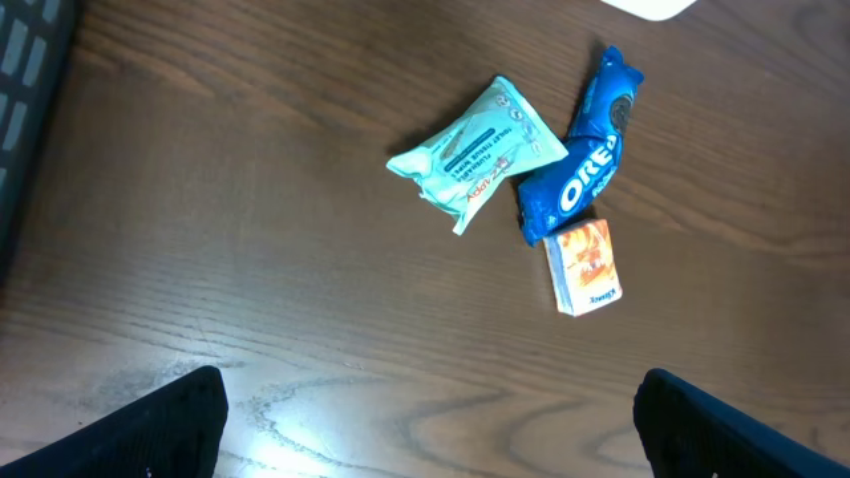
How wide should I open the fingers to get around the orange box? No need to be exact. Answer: 5 centimetres
